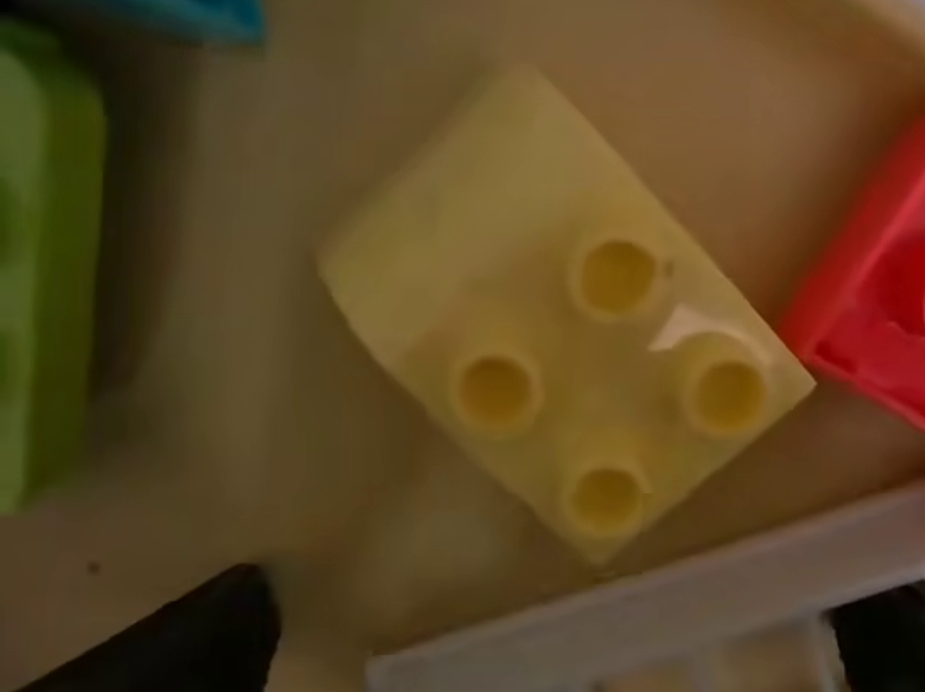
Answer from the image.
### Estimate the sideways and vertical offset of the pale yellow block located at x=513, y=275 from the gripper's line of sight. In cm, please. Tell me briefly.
Correction is 0.4 cm to the left and 5.0 cm up.

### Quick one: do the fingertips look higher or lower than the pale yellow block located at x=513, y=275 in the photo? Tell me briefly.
The fingertips are lower in the photo.

